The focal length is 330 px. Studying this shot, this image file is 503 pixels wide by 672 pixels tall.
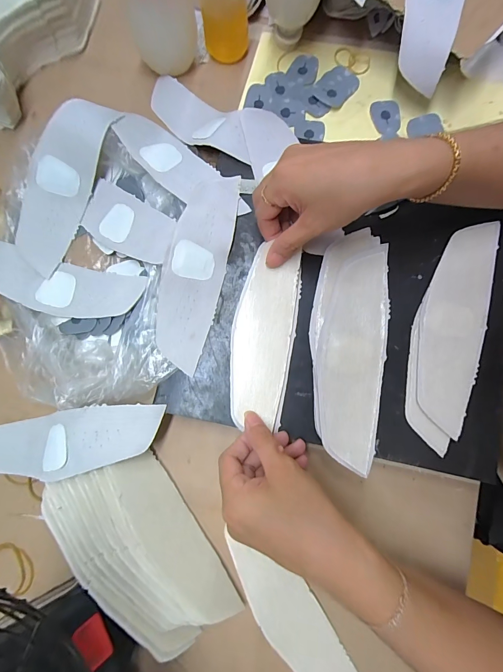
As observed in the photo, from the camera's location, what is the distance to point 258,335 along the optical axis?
0.298m

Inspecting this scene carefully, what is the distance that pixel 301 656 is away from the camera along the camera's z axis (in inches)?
10.81

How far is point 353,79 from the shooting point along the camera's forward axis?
372mm

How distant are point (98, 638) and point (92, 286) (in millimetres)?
297

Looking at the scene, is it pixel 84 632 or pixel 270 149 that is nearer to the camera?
pixel 84 632

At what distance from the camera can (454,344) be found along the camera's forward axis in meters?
0.294

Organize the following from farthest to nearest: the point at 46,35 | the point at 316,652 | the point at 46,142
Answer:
the point at 46,35, the point at 46,142, the point at 316,652

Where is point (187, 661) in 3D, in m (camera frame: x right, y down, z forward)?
(-0.057, 0.286, 0.286)

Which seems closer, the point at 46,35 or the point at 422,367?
the point at 422,367

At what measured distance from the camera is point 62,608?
244mm

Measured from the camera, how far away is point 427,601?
21.0 centimetres

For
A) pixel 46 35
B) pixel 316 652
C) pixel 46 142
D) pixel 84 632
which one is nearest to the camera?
pixel 84 632

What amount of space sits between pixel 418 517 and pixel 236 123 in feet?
1.381

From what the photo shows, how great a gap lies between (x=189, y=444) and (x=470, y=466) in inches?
9.86

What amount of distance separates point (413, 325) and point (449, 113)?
0.254m

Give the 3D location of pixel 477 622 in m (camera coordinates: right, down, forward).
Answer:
(0.154, 0.194, 0.221)

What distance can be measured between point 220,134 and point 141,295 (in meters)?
0.187

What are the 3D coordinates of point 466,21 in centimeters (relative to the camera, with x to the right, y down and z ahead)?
(20.9, -30.6, 31.6)

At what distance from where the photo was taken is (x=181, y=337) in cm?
30.0

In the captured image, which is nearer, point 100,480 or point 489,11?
point 100,480

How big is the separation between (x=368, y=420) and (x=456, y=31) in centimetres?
37.8

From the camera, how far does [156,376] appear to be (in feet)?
0.971

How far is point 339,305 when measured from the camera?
0.958 ft
